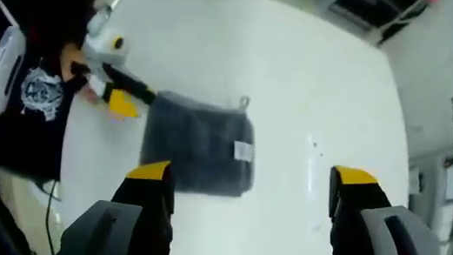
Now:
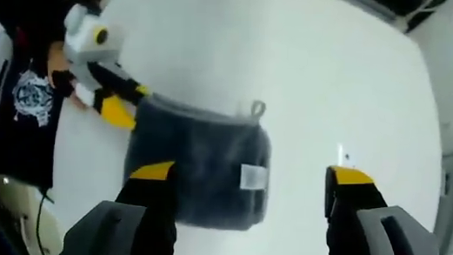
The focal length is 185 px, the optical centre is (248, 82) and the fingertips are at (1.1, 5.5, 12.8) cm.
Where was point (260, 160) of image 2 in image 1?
[247, 140]
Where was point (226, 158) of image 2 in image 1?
[222, 137]
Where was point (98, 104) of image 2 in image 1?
[107, 95]
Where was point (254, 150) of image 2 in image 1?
[242, 133]
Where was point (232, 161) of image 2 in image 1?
[225, 140]
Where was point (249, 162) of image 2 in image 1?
[240, 140]
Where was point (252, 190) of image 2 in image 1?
[243, 160]
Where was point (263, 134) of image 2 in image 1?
[249, 121]
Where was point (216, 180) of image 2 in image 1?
[212, 155]
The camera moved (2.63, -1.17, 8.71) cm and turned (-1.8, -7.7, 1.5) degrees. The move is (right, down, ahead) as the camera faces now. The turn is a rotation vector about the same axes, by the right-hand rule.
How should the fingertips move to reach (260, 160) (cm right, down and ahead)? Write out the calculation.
Same point in image 1: (247, 140)
Lens distortion: too large to triangulate
Estimated depth ≈ 22.1 cm
Right of the camera ≈ 1.5 cm
Down from the camera ≈ 9.9 cm
From the fingertips = (right, down, depth) - fingertips = (1.5, 9.9, 22.1) - (1.1, 5.5, 12.8) = (0.4, 4.4, 9.3) cm
Between the fingers? no
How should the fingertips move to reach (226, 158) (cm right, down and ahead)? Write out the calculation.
Same point in image 1: (222, 137)
Lens distortion: too large to triangulate
Estimated depth ≈ 20.7 cm
Right of the camera ≈ -2.6 cm
Down from the camera ≈ 9.1 cm
From the fingertips = (right, down, depth) - fingertips = (-2.6, 9.1, 20.7) - (1.1, 5.5, 12.8) = (-3.7, 3.6, 7.9) cm
Between the fingers? no
